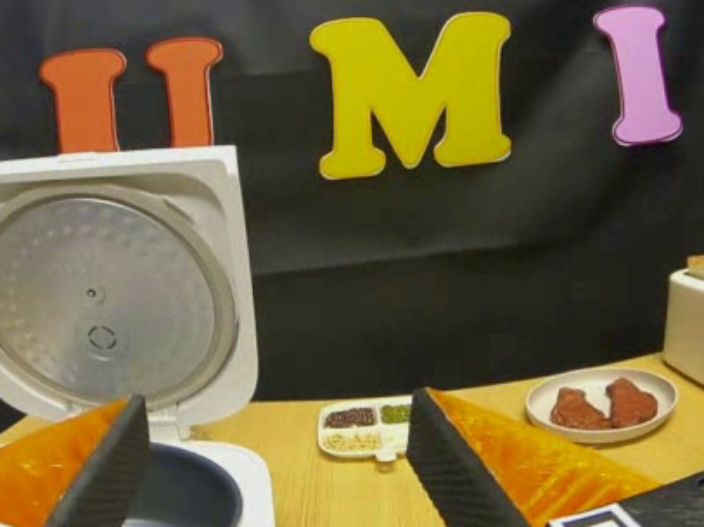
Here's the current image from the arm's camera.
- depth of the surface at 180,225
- 13.1 inches
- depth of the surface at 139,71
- 31.2 inches
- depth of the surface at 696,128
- 34.2 inches
